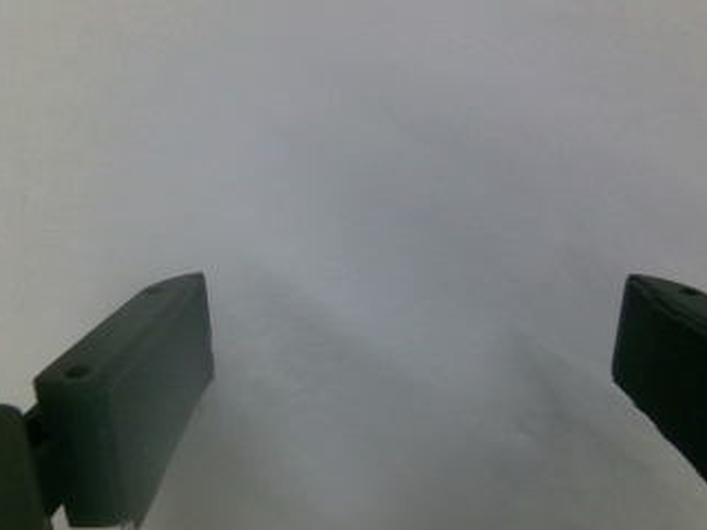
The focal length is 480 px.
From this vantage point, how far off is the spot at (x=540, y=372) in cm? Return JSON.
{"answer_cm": 12.7}

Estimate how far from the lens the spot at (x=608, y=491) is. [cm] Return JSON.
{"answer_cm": 11.6}

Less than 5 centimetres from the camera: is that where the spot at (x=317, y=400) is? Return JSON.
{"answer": false}

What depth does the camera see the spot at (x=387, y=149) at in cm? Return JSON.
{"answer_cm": 15.3}

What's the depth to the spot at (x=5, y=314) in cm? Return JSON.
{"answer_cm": 12.9}

